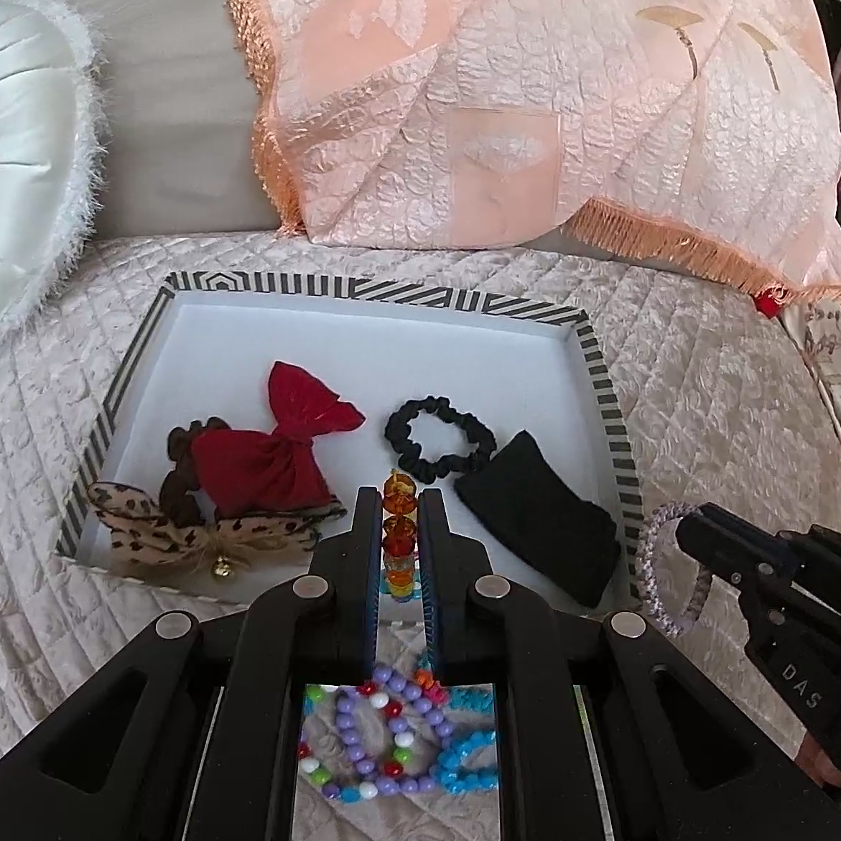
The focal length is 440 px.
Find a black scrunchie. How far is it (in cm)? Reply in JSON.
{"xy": [479, 438], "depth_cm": 27.5}
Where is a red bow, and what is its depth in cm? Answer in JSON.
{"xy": [248, 471], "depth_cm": 22.9}
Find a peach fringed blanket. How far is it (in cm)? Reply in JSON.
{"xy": [467, 88], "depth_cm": 31.2}
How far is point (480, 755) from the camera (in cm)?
17.2
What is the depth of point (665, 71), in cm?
26.8
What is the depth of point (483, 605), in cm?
7.1
